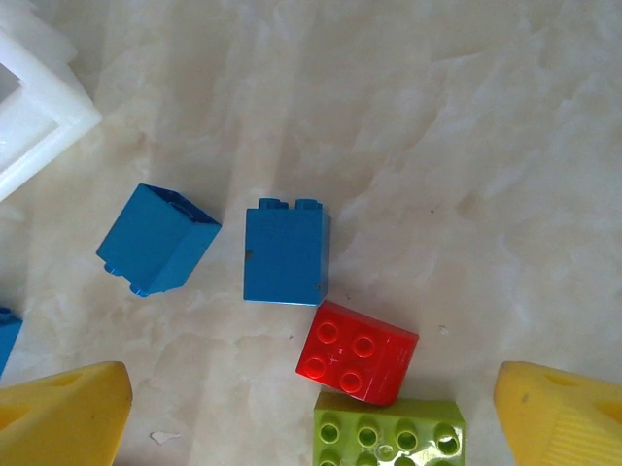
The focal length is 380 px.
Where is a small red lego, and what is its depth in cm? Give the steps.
Pixel: (355, 353)
Opposite edges: (308, 336), (404, 373)
Apparent size = √((404 − 308)² + (373 − 336)²) = 103 px
Actual size ≈ 4.6 cm
Distance from the camera = focal length × actual size / apparent size = 380 × 4.6 / 103 = 17.0 cm
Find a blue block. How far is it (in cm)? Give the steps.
Pixel: (160, 235)
Opposite edges: (118, 218), (193, 267)
Apparent size = √((193 − 118)² + (267 − 218)²) = 90 px
Actual size ≈ 4.2 cm
Distance from the camera = focal length × actual size / apparent size = 380 × 4.2 / 90 = 17.7 cm
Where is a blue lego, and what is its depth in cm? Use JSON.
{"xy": [10, 322], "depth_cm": 20.4}
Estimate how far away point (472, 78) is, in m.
0.174
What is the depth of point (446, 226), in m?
0.176
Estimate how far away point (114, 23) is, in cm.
20.3
